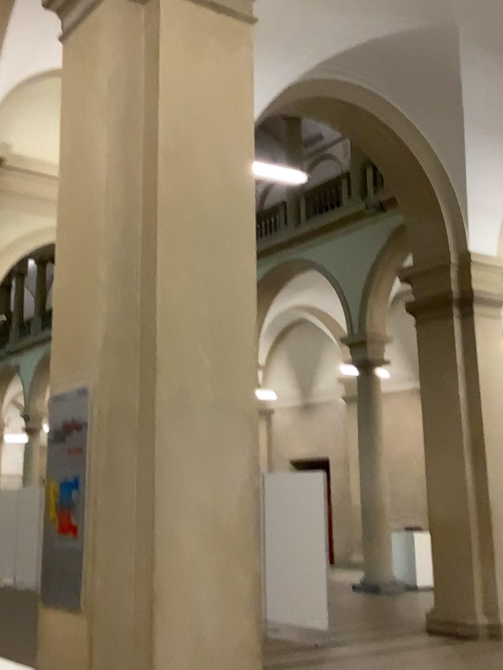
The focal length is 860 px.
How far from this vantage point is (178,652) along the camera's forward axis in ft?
11.5

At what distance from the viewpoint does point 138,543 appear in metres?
3.59

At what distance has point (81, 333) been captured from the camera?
152 inches

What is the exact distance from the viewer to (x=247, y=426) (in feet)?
12.6

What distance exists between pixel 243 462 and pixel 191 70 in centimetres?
182

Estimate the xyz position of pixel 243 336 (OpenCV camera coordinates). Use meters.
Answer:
(-0.04, 0.01, 3.90)

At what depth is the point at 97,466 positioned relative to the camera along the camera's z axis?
12.1 ft

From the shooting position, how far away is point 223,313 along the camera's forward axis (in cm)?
385

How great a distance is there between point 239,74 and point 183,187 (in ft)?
2.27

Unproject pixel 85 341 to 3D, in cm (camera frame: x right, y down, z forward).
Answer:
(-74, 3, 384)

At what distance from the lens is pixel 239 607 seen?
3654mm

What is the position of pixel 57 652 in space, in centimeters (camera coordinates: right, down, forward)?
(-80, 131, 364)

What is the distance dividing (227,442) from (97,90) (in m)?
1.78

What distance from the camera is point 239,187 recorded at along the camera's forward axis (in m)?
4.00

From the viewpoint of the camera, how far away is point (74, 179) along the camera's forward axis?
411cm
